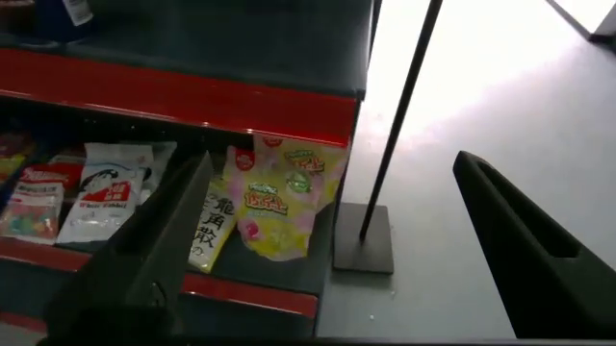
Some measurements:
Comparing how far pixel (x=455, y=245) and the green snack bag at pixel (x=284, y=197) are from the camera, the farther is pixel (x=455, y=245).
Given pixel (x=184, y=22) and pixel (x=365, y=164), the farther one from the lens is pixel (x=365, y=164).
Checking pixel (x=457, y=62) against pixel (x=340, y=211), the one with less depth is pixel (x=340, y=211).
From the viewpoint of this photo, pixel (x=388, y=49) is two hundred three centimetres away.
Seen from the camera, pixel (x=24, y=75) lies at a depth of twenty-seven centimetres.
The distance of pixel (x=455, y=245) from the green snack bag at pixel (x=284, y=197) is about ninety-nine centimetres.
